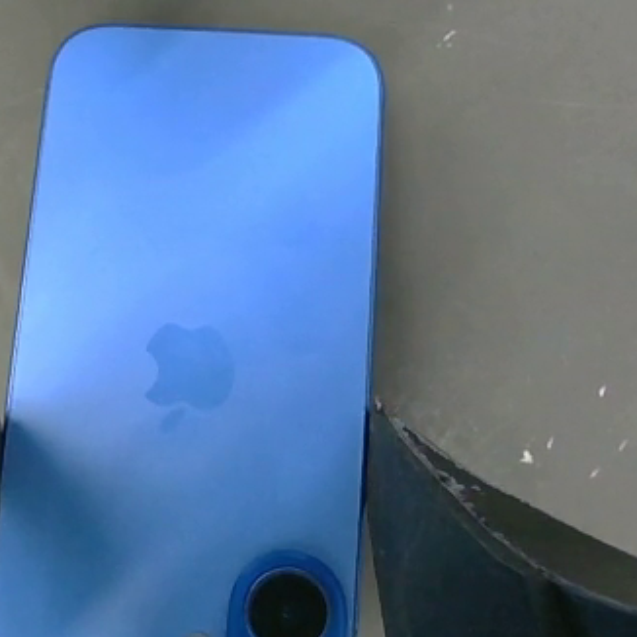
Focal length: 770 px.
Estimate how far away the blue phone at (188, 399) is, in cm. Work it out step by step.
Real size ≈ 6.9 cm
Opposite edges: (10, 384), (366, 414)
Apparent size = sqrt((366 - 10)^2 + (414 - 384)^2) = 357 px
Depth = focal length * real size / apparent size = 770 * 6.9 / 357 = 14.9 cm
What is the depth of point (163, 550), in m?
0.14
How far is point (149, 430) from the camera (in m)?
0.15
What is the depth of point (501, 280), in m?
0.17
